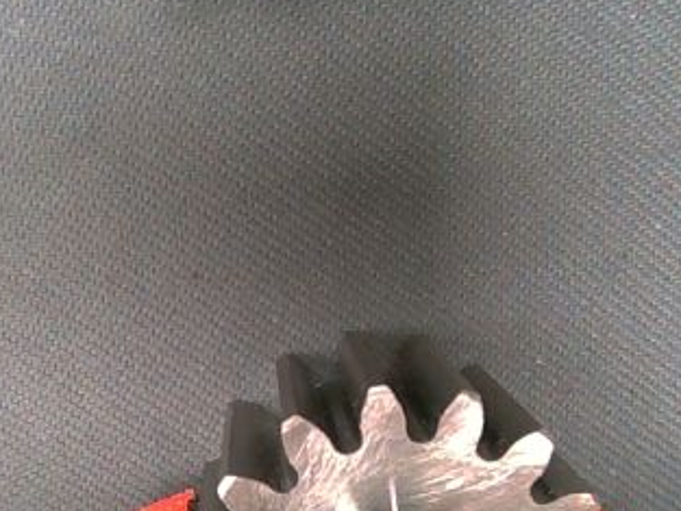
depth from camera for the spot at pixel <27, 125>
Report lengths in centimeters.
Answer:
9.5 cm
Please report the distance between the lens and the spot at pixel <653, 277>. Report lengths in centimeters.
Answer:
10.7 cm
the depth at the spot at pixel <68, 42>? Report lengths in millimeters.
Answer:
94 mm
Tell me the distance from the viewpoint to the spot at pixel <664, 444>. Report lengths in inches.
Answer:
4.3 in
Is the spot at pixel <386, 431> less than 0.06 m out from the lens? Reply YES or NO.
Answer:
NO
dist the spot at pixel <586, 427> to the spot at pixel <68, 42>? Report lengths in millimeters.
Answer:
77 mm
